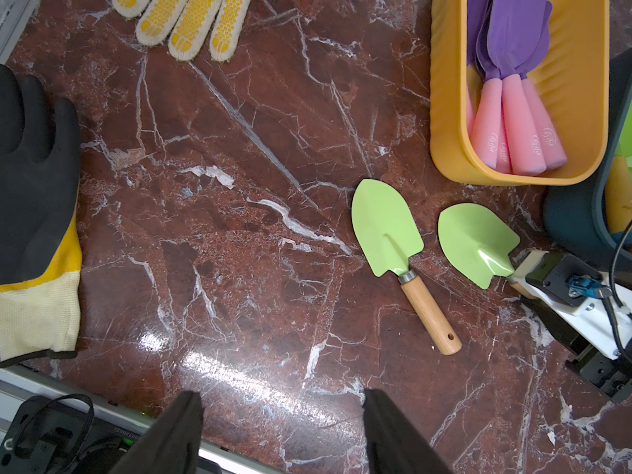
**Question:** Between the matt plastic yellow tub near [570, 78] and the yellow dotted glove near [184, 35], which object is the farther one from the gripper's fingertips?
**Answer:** The matt plastic yellow tub.

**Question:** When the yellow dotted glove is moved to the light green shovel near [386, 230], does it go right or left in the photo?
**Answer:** Right.

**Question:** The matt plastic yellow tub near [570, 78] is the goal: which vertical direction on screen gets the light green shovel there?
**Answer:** Up.

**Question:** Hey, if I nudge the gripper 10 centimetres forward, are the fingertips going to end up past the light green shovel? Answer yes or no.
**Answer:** No.

